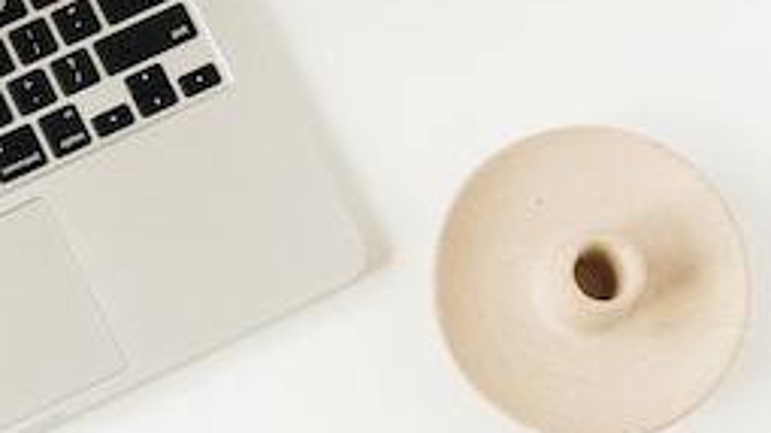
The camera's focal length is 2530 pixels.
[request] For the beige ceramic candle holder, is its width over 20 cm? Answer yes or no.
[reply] No.
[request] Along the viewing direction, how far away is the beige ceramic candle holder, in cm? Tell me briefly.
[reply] Maybe 98.0 cm.
